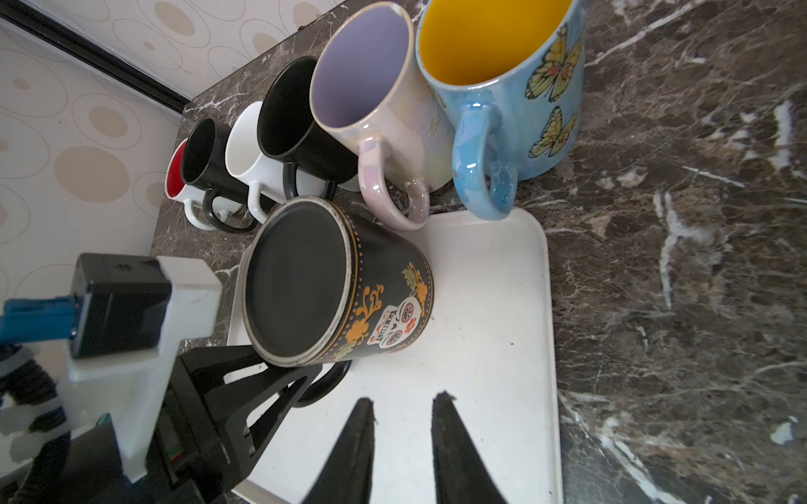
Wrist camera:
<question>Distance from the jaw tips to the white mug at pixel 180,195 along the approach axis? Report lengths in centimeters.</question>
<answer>about 31.0 centimeters</answer>
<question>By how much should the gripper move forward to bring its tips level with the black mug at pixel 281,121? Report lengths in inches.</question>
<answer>about 9.5 inches</answer>
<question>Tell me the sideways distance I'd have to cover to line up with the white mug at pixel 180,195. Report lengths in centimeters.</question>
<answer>left by 29.4 centimeters</answer>
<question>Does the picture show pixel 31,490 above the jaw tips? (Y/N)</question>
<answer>N</answer>
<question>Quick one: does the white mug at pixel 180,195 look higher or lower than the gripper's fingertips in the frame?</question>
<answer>higher</answer>
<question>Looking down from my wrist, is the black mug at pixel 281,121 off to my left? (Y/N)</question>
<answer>Y</answer>
